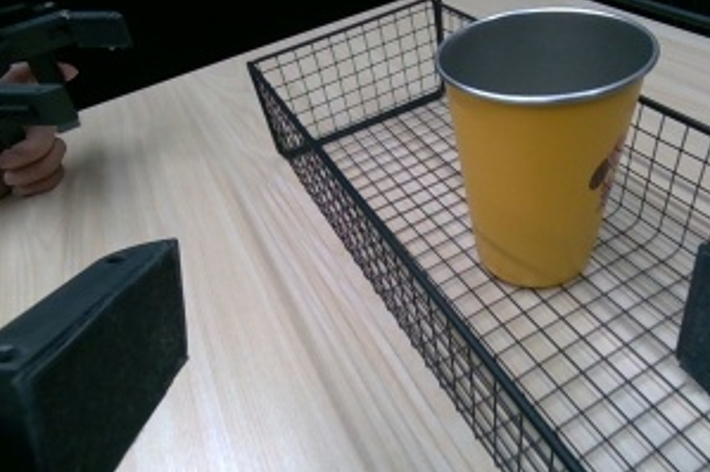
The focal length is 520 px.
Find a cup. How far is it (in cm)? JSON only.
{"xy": [540, 136], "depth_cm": 18.7}
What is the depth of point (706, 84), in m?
0.38
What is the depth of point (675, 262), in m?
0.26
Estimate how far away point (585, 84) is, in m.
0.24
